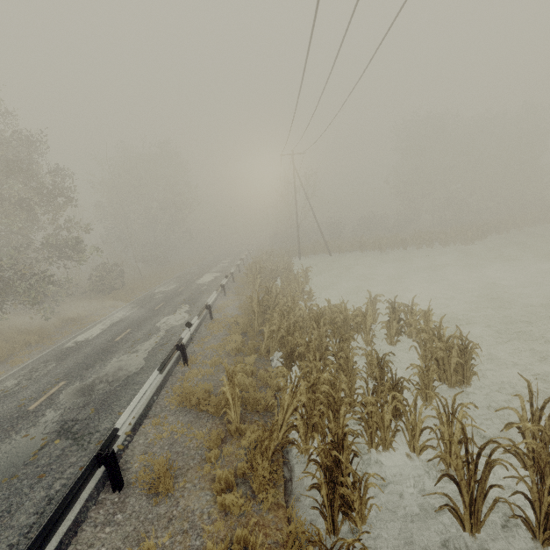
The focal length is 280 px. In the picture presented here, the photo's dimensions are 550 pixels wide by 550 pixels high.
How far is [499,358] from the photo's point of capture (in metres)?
9.02

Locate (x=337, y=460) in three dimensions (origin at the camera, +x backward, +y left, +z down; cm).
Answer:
(-465, -103, 308)

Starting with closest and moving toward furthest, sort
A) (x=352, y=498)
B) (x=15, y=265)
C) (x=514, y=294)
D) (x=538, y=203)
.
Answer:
1. (x=352, y=498)
2. (x=514, y=294)
3. (x=15, y=265)
4. (x=538, y=203)

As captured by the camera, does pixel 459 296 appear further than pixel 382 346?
Yes

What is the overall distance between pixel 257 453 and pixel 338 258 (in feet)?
92.9

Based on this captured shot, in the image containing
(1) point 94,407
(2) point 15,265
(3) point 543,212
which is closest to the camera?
(1) point 94,407

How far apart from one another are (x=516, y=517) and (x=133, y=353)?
12095 millimetres

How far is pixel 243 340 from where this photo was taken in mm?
11521

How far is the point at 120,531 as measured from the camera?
15.7 feet

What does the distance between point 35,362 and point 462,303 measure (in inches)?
800

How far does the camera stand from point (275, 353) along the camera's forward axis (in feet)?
36.5

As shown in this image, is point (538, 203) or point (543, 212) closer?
point (543, 212)

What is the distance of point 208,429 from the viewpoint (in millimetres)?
6943

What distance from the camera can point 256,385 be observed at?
860cm

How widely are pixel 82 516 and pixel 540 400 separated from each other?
10353 mm

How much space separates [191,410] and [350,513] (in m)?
4.83

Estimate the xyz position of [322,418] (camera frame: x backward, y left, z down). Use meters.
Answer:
(-6.41, -1.08, 3.30)

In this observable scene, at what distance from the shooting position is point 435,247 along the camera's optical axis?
29.4m

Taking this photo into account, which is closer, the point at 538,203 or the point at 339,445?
the point at 339,445

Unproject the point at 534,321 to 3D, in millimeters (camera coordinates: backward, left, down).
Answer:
(-11075, -10225, 1844)

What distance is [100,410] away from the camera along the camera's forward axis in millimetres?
7998

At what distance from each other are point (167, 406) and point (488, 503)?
7539 mm
